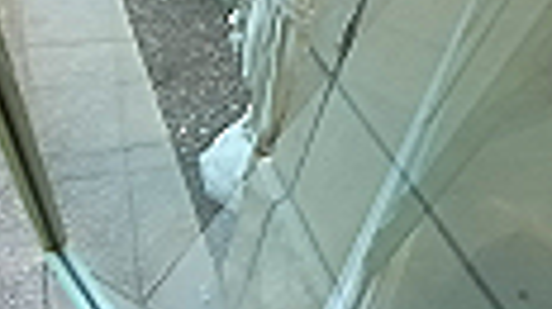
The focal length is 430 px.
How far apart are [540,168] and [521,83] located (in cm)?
4.1

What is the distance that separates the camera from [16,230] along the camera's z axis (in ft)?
4.306

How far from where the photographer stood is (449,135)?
0.236 meters

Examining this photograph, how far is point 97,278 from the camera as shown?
104.1 centimetres

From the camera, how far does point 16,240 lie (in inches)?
51.22

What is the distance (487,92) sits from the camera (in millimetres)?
209

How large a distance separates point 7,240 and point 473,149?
1.412 meters

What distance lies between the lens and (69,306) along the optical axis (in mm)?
1135

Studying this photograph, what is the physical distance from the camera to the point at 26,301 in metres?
1.207

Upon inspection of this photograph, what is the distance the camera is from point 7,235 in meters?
1.310

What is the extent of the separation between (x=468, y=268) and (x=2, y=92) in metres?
0.966

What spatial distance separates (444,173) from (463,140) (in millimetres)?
26

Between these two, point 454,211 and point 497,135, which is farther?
point 454,211

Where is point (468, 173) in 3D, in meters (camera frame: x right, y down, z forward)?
(0.105, 0.010, 0.228)

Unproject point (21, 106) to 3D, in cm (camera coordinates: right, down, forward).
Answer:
(-54.5, -10.3, 95.8)

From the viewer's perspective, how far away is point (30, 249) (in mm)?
1247

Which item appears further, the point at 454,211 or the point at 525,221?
the point at 454,211

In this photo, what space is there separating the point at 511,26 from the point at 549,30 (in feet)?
0.063

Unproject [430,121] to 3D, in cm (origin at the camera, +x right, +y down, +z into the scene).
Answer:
(9.2, -2.0, 24.9)

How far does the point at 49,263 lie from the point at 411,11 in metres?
1.047
